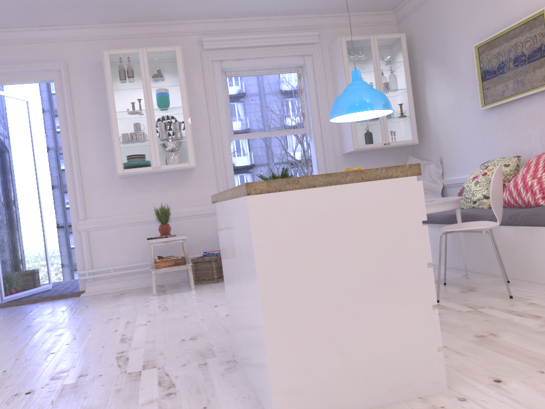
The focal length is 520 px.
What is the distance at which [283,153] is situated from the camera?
965 centimetres

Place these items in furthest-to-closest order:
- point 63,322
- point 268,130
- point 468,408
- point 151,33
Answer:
point 268,130 > point 151,33 > point 63,322 > point 468,408

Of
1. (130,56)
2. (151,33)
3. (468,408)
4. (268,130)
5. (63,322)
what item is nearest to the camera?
(468,408)

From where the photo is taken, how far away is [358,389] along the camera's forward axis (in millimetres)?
1849

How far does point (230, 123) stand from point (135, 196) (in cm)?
141

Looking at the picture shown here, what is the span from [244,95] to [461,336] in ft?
14.4

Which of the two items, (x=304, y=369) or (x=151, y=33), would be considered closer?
(x=304, y=369)

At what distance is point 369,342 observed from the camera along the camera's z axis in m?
1.86

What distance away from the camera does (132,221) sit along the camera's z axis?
5796 mm

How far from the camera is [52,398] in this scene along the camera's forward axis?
2.37 metres

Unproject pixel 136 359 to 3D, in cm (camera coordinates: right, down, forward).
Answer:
(-74, 85, 286)

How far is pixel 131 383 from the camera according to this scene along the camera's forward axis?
8.06ft

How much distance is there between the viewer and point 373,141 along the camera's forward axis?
6.03 meters

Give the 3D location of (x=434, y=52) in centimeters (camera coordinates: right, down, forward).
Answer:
(180, -169, 583)

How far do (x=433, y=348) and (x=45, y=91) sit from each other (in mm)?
8522

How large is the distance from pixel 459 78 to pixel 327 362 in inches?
174

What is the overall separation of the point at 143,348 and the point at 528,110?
12.1ft

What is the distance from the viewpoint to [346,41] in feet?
19.7

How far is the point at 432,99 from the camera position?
600cm

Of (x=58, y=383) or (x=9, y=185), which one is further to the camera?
(x=9, y=185)

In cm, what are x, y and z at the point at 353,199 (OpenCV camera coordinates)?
(29, -2, 186)

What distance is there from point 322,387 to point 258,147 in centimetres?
793

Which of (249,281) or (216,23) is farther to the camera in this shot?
(216,23)
